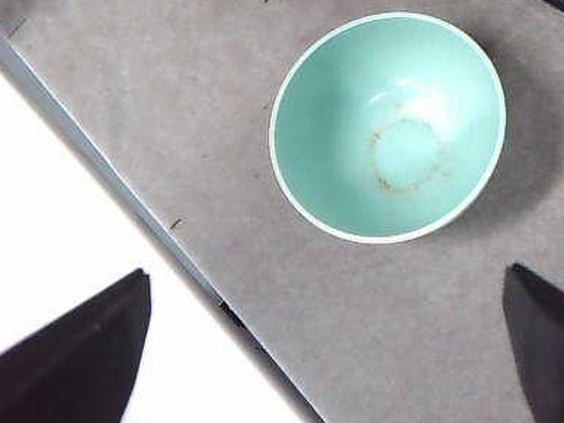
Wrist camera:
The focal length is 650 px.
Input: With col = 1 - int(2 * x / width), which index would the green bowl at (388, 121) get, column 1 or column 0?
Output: column 0
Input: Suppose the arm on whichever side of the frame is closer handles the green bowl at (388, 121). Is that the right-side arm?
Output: yes
